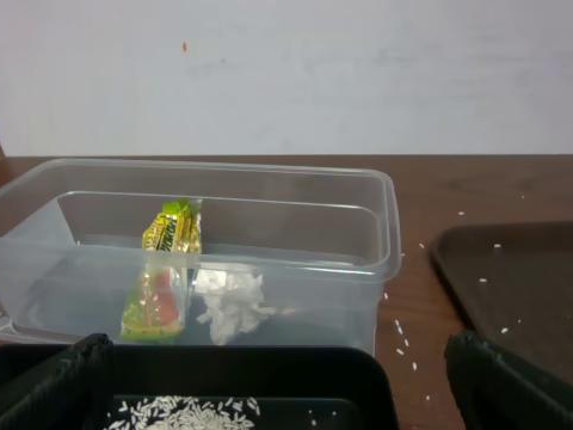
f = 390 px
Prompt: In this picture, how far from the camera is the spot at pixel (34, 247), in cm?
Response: It's about 24.8 cm away.

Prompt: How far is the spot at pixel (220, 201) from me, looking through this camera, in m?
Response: Roughly 0.355 m.

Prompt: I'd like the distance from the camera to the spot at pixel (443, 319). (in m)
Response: The camera is 0.320 m from the spot at pixel (443, 319).

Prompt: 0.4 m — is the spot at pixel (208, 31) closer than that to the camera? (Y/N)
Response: N

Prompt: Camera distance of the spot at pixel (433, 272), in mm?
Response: That's 370 mm.

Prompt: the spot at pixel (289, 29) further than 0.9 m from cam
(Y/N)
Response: N

